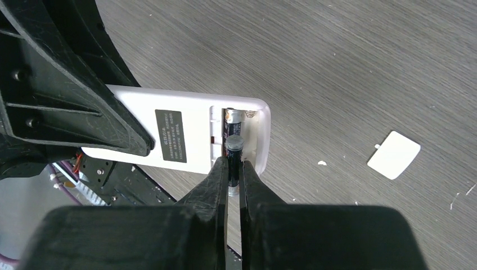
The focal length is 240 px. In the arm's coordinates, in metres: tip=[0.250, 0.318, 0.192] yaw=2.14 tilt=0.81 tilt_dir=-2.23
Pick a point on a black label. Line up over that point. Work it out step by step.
Black label: at (169, 117)
Spot straight below the gripper: (283, 132)
Error right in the image: about -0.037 m
Error up in the image: about 0.028 m
Image right, in the arm's axes = (cos(yaw), sin(yaw)) = (cos(2.14), sin(2.14)) = (-0.539, 0.842)
Image up, in the arm's axes = (-sin(yaw), cos(yaw)) = (-0.842, -0.539)
Move = error right * image right + error up * image up = -0.037 * (-0.539, 0.842) + 0.028 * (-0.842, -0.539) = (-0.004, -0.046) m
Goal = tip + move = (0.250, 0.318) + (-0.004, -0.046) = (0.246, 0.272) m
Length of the move = sqrt((-0.004)^2 + (-0.046)^2) = 0.046 m
Already lined up (within 0.02 m)? 0.046 >= 0.02, so no
